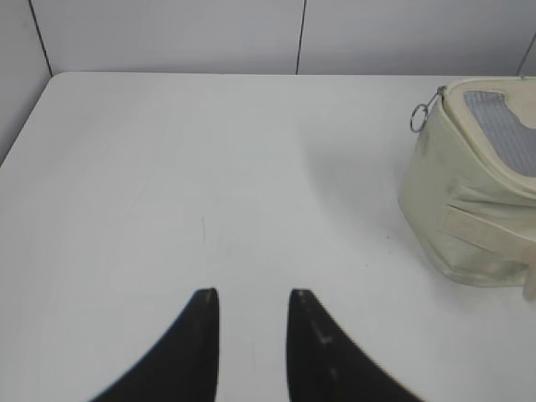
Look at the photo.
The bag at [473, 184]: left or right of the hand?
right
What's the along-axis gap between the gripper tips and the bag at [473, 184], in inches? Digits only.
9.8
